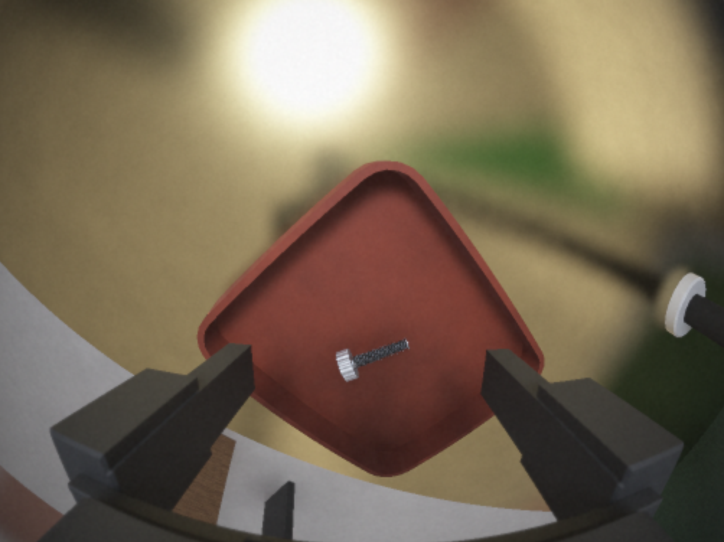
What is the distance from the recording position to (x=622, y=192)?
0.760 feet

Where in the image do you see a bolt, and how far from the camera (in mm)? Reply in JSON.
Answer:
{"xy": [351, 362], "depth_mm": 231}

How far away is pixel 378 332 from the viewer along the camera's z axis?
24.6 cm

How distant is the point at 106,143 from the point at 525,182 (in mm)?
323

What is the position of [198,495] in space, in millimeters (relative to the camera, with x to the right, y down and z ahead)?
(-681, 933, 1003)

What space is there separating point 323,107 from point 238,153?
6.4 centimetres

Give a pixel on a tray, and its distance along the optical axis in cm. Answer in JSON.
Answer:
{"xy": [365, 304], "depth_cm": 23.7}

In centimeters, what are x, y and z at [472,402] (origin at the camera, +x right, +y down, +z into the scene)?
(10.4, 12.5, 27.7)

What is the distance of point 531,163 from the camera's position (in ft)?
0.71

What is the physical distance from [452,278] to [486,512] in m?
2.73

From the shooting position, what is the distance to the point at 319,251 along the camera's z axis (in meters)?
0.22

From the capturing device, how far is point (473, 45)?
184 millimetres

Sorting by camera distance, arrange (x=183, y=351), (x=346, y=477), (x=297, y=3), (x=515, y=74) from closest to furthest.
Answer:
1. (x=297, y=3)
2. (x=515, y=74)
3. (x=183, y=351)
4. (x=346, y=477)

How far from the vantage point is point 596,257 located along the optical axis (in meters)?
0.25

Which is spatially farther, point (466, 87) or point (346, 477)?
point (346, 477)

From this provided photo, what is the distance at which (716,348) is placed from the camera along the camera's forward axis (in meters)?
0.36

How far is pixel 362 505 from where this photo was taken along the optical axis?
66.66 inches

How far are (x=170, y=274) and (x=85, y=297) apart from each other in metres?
0.10

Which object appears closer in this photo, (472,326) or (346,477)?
(472,326)
